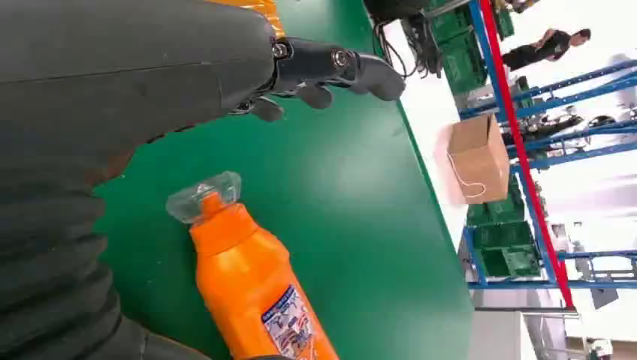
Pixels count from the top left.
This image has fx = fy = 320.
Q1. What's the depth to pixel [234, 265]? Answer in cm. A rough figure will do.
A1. 26 centimeters

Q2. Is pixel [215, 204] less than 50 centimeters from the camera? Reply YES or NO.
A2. YES

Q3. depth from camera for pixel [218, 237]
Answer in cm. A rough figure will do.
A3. 26 centimeters

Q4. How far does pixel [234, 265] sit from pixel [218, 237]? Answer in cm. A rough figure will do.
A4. 3 centimeters

